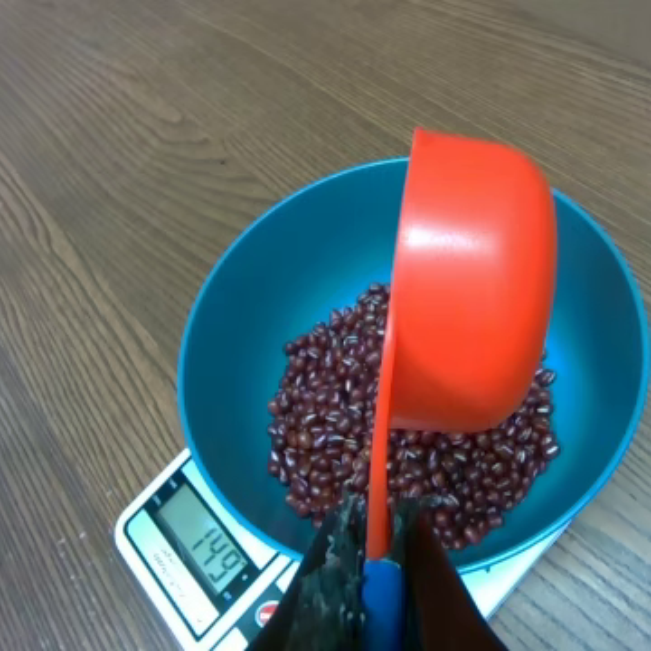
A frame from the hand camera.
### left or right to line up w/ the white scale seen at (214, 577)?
left

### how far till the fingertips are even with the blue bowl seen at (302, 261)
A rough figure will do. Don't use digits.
eighteen centimetres

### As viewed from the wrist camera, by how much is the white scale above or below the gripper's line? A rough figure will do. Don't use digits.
fourteen centimetres down

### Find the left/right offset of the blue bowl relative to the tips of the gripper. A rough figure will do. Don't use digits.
four centimetres left

